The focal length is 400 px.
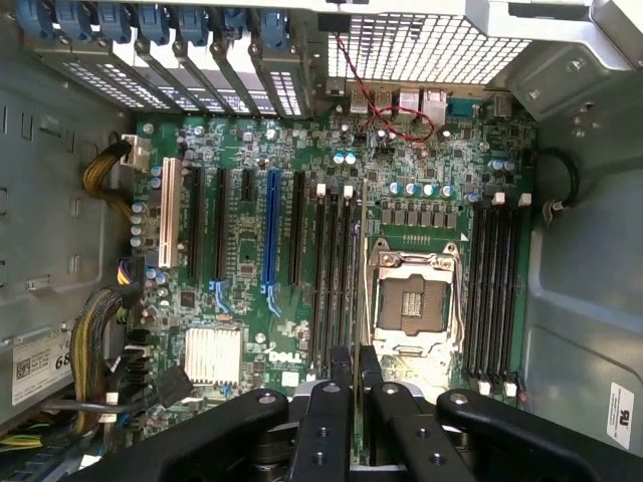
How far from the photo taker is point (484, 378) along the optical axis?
1.013 feet

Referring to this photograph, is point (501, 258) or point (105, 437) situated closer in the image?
point (105, 437)

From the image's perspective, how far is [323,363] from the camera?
31.8 centimetres

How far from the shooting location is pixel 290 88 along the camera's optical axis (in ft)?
0.808

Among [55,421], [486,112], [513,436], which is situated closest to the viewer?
[513,436]

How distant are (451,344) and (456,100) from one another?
191 mm

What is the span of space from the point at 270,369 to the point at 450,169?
8.57 inches

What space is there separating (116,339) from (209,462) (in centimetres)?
27.6

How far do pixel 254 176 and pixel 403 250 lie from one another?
13.3 cm

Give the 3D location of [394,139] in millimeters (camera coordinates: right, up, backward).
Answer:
(57, 83, -308)

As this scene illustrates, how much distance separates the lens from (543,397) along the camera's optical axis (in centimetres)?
28.4

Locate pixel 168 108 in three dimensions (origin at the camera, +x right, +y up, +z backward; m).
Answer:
(-0.119, 0.107, -0.308)

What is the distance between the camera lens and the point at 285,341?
323mm

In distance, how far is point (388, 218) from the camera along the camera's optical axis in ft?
1.024

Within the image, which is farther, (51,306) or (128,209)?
(128,209)

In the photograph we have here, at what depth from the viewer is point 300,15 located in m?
0.196

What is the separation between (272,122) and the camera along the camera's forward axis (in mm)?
318

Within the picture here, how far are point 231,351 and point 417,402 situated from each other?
0.233m

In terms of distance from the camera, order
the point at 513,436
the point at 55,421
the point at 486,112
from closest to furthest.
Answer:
1. the point at 513,436
2. the point at 55,421
3. the point at 486,112

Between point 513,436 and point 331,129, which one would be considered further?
point 331,129

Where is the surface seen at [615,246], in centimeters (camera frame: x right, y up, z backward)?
(16.6, -0.1, -22.0)

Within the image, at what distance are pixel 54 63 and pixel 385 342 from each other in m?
0.289

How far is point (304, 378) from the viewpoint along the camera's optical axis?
0.323 metres
